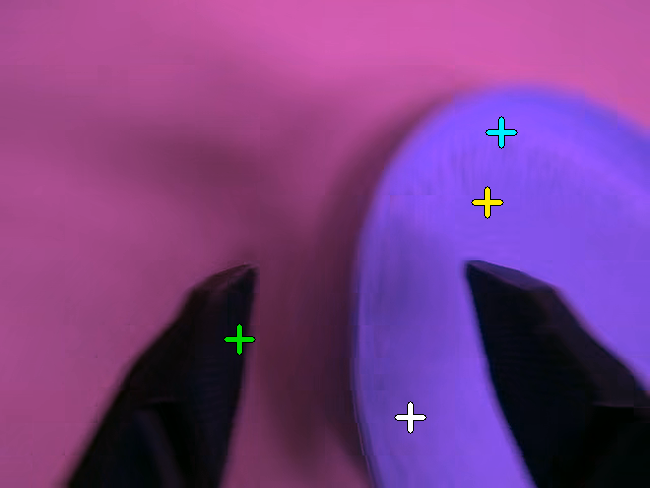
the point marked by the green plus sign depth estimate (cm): 8.7
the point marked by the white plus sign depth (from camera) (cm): 10.9
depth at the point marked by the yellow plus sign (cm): 16.1
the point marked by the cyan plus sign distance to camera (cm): 16.9
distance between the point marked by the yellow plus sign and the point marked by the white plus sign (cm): 9.3
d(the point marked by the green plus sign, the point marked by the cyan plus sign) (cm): 14.2
